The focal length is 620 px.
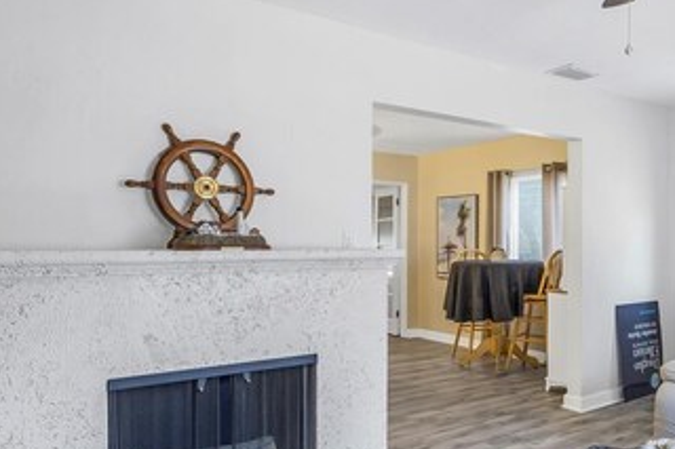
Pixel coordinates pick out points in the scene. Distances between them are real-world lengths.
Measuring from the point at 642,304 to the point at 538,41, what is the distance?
2410mm

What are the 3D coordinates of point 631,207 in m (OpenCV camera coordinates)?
(2.32, -0.14, 4.59)

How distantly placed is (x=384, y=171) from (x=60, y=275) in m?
5.97

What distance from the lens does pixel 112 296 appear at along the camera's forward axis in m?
2.43

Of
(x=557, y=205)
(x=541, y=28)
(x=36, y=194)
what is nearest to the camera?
(x=36, y=194)

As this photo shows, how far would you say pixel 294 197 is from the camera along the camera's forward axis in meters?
3.11

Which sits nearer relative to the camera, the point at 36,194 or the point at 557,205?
the point at 36,194

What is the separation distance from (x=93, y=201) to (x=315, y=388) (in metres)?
1.17

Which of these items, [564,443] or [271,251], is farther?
[564,443]

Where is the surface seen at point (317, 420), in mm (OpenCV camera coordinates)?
(-78, 881, 2776)

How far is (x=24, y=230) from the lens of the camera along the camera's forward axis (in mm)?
2608

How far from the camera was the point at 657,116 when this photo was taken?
477 cm

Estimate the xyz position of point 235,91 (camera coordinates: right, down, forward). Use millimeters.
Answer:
(-425, -581, 3012)

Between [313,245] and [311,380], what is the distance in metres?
0.67

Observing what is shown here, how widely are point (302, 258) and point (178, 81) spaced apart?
3.00 feet

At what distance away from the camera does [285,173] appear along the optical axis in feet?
10.2

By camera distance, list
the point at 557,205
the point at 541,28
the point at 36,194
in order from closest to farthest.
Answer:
1. the point at 36,194
2. the point at 541,28
3. the point at 557,205

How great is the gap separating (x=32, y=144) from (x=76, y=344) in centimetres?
79

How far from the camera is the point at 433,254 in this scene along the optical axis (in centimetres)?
782

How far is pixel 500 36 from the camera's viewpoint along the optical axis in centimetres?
338

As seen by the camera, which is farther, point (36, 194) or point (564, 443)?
point (564, 443)

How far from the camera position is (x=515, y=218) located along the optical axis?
6.86 meters

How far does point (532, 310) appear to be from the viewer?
5.92 m
